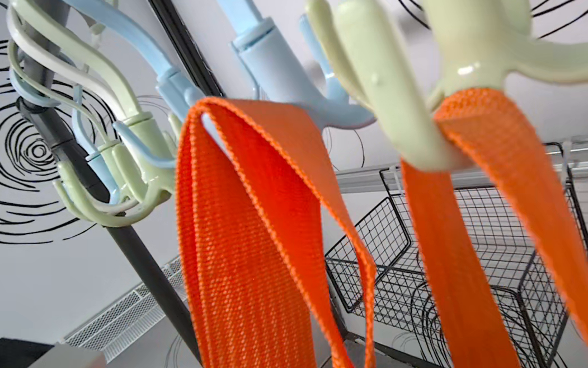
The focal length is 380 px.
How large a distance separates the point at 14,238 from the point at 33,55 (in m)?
0.596

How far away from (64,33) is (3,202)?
629 millimetres

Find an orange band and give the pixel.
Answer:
(458, 260)

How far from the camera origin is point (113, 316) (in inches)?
29.42

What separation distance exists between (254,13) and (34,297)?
77.7 cm

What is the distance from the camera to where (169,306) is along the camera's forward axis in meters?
0.483

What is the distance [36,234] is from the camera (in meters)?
0.729

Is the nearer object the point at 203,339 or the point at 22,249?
the point at 203,339

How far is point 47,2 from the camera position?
19.5 centimetres

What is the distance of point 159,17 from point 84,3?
73.7 centimetres

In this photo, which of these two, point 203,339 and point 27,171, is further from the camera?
point 27,171

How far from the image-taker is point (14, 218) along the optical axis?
716mm

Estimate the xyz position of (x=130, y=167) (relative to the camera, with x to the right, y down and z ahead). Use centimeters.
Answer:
(-9.0, -0.9, 23.6)

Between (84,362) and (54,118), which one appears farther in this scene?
(54,118)

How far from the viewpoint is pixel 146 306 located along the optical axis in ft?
2.444

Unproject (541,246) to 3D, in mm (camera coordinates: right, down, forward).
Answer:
(44, 10, 60)

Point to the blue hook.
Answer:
(266, 61)

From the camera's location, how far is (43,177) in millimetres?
737

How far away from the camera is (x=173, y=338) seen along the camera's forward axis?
828 mm
